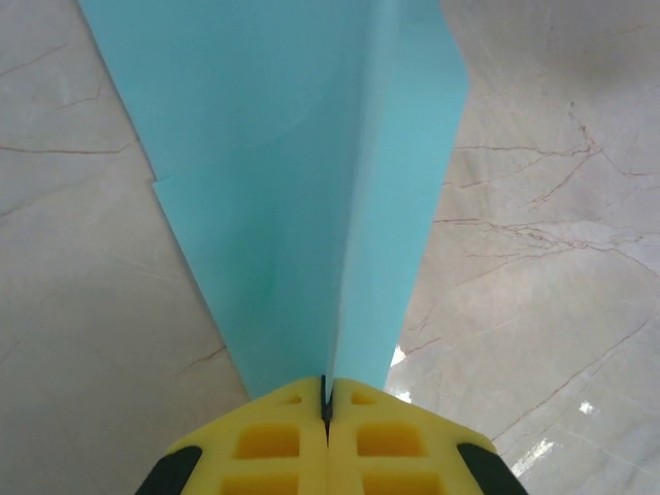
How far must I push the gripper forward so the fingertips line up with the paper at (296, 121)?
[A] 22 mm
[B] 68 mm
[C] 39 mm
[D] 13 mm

[C] 39 mm

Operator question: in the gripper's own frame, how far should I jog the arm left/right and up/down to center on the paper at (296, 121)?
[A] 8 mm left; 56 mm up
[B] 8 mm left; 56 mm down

[A] 8 mm left; 56 mm up

